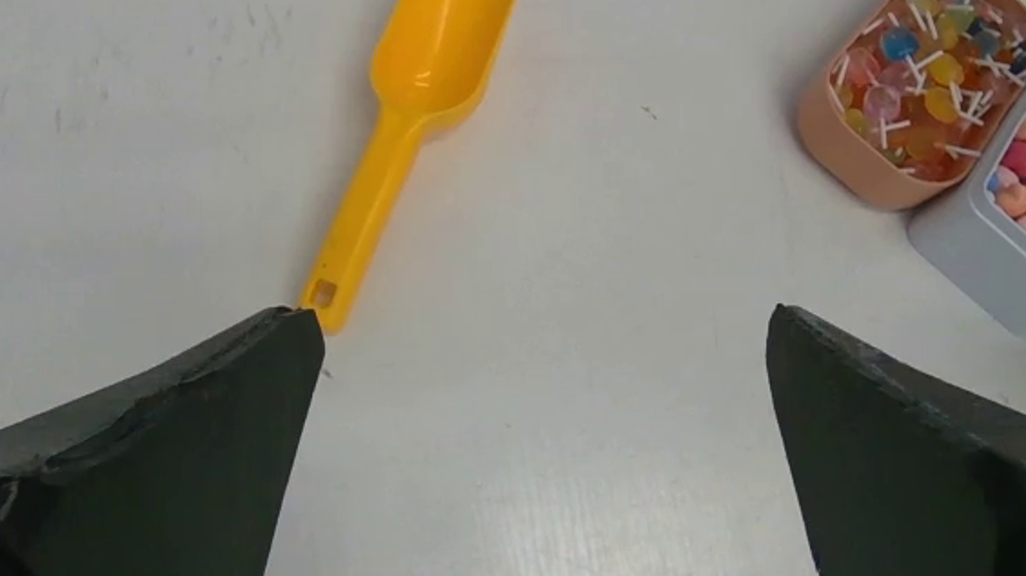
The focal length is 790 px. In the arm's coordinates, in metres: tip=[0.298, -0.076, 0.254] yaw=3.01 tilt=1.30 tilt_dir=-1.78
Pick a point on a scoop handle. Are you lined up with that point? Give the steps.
Scoop handle: at (382, 173)
Where the gripper would land if lowered vertically: (404, 470)
Gap right in the picture: about -0.025 m
Gap up in the picture: about 0.133 m
Picture right, in the arm's axes = (cos(yaw), sin(yaw)) = (cos(3.01), sin(3.01)) = (-0.991, 0.131)
Picture up, in the arm's axes = (-sin(yaw), cos(yaw)) = (-0.131, -0.991)
Move = gap right * picture right + gap up * picture up = -0.025 * (-0.991, 0.131) + 0.133 * (-0.131, -0.991) = (0.007, -0.135) m
Target = tip + move = (0.298, -0.076) + (0.007, -0.135) = (0.305, -0.211) m
Distance to move = sqrt(0.007^2 + (-0.135)^2) = 0.135 m
Lined up (within 0.02 m)? 0.135 >= 0.02, so no
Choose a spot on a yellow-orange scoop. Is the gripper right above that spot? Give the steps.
Yellow-orange scoop: at (434, 51)
Where the gripper would land if lowered vertically: (404, 470)
Gap right in the picture: about -0.004 m
Gap up in the picture: about 0.208 m
Picture right, in the arm's axes = (cos(yaw), sin(yaw)) = (cos(3.01), sin(3.01)) = (-0.991, 0.131)
Picture up, in the arm's axes = (-sin(yaw), cos(yaw)) = (-0.131, -0.991)
Move = gap right * picture right + gap up * picture up = -0.004 * (-0.991, 0.131) + 0.208 * (-0.131, -0.991) = (-0.023, -0.207) m
Target = tip + move = (0.298, -0.076) + (-0.023, -0.207) = (0.275, -0.283) m
Distance to move = sqrt((-0.023)^2 + (-0.207)^2) = 0.208 m
Lined up (within 0.02 m)? 0.208 >= 0.02, so no
